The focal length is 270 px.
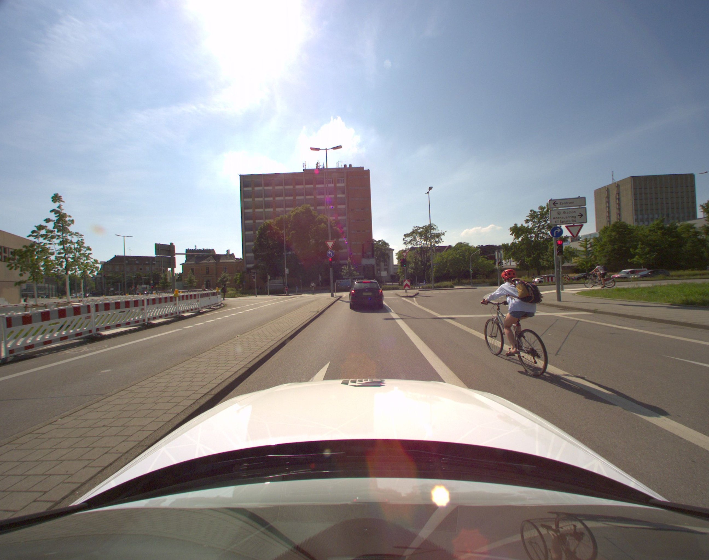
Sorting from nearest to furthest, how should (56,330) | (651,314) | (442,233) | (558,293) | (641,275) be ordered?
(651,314), (56,330), (558,293), (641,275), (442,233)

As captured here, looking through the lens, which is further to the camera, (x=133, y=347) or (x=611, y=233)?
(x=611, y=233)

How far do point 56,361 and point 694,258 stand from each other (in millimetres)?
85893

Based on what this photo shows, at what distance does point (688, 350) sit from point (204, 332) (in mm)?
11688

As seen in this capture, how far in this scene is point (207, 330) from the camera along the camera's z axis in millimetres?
8679

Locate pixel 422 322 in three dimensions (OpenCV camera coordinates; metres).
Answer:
(2.14, 1.47, 9.00)

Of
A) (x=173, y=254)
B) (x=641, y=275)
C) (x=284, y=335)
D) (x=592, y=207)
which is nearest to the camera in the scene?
(x=284, y=335)

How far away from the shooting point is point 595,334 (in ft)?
22.1

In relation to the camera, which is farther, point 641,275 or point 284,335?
point 641,275

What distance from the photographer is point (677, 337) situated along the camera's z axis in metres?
6.12

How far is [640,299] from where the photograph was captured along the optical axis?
457 inches

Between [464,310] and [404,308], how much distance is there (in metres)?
2.75

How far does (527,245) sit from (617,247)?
18.7 metres

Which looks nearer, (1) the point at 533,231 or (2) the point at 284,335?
(2) the point at 284,335

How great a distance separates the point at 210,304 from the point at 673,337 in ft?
64.8

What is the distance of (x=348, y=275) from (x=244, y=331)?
41338 mm

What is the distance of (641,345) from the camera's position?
5584 millimetres

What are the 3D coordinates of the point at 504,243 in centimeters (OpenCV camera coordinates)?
(3021, -712, 5514)

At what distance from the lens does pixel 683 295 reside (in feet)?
38.2

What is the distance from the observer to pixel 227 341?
20.2 feet

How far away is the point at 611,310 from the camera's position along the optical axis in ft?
32.7

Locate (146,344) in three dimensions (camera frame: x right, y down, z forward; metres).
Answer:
(-5.64, 1.71, 7.02)

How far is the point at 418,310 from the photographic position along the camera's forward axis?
40.5ft
